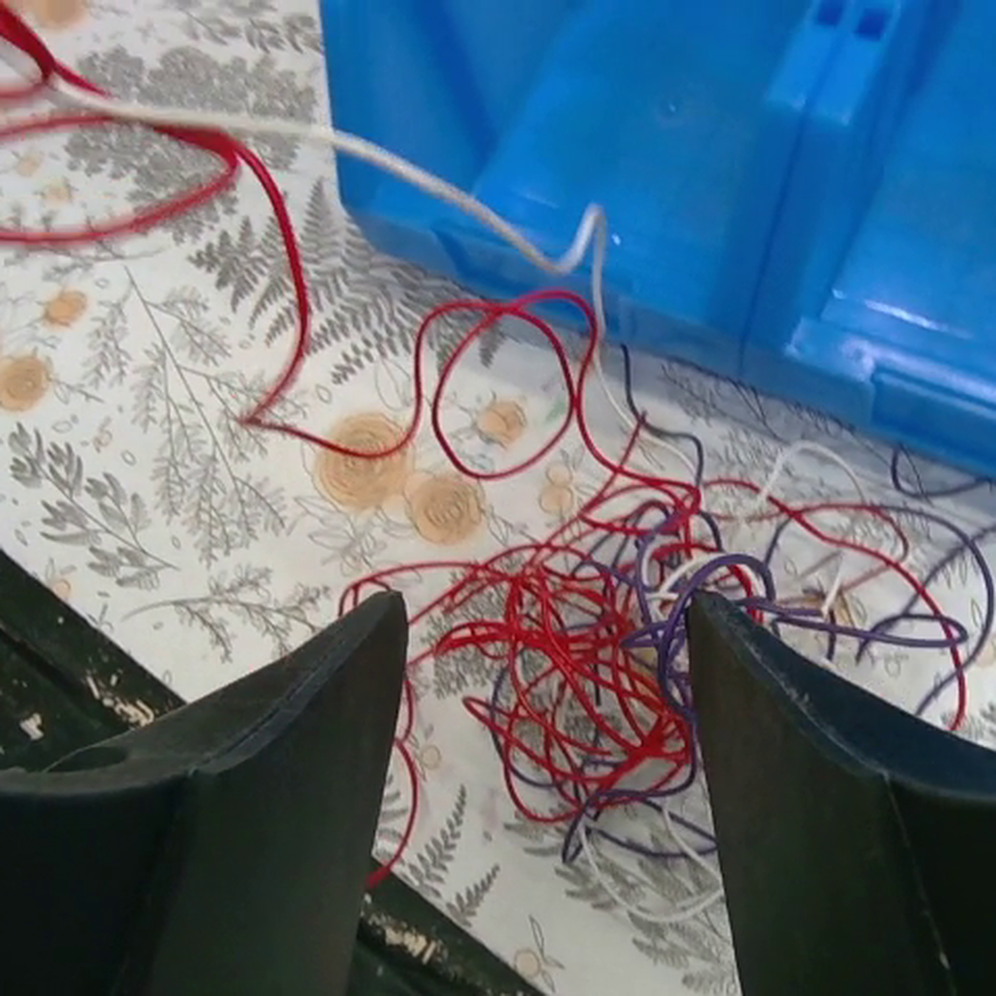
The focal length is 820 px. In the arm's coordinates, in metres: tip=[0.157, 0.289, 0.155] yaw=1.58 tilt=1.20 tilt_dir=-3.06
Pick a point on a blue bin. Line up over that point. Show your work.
Blue bin: pixel (922, 218)
Going straight down, the gripper lands at: (626, 685)
Offset right in the picture: about 0.117 m
Offset up in the picture: about 0.170 m
Picture right, in the arm's axes = (cos(yaw), sin(yaw)) = (cos(1.58), sin(1.58)) = (-0.009, 1.000)
Picture up, in the arm's axes = (-sin(yaw), cos(yaw)) = (-1.000, -0.009)
Move = offset right * picture right + offset up * picture up = 0.117 * (-0.009, 1.000) + 0.170 * (-1.000, -0.009) = (-0.171, 0.115) m
Target = tip + move = (0.157, 0.289) + (-0.171, 0.115) = (-0.014, 0.404) m
Distance to move = sqrt((-0.171)^2 + 0.115^2) = 0.206 m
Lined up already (within 0.02 m)? 0.206 >= 0.02, so no
